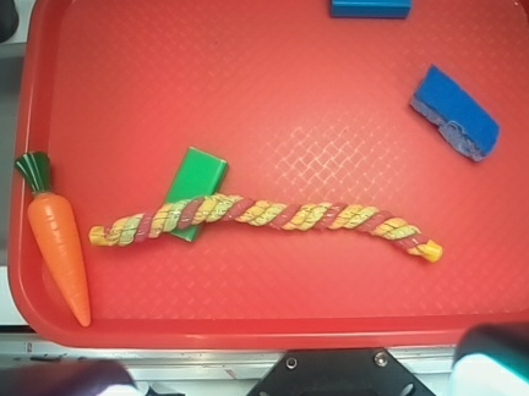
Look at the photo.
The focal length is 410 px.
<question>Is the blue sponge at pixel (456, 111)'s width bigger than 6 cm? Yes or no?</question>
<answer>No</answer>
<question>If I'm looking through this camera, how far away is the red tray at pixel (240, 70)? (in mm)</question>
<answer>297 mm</answer>
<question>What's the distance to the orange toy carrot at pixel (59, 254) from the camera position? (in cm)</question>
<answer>26.3 cm</answer>
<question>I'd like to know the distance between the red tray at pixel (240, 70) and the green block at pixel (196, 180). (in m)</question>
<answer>0.091 m</answer>
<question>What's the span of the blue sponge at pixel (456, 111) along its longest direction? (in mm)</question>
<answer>70 mm</answer>
